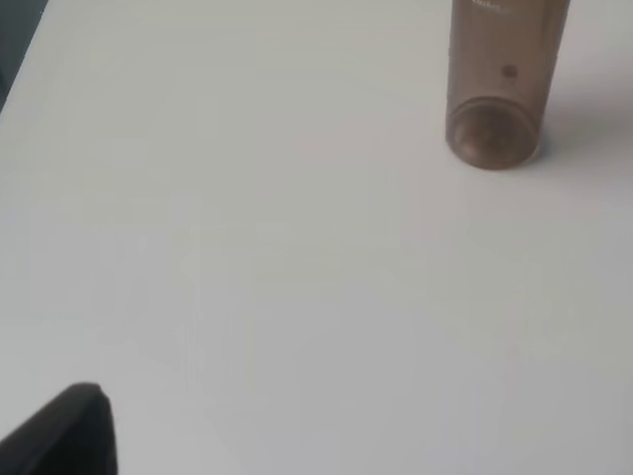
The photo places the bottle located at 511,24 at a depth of 42.8 cm.
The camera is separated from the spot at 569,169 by 51.7 cm.
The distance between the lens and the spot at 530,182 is 51.1 cm.
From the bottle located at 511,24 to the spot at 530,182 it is 11.9 cm.
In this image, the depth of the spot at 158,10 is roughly 62.4 cm.
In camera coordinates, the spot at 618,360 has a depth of 43.5 cm.
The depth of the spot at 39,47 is 60.3 cm.
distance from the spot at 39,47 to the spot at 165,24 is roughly 9.2 cm
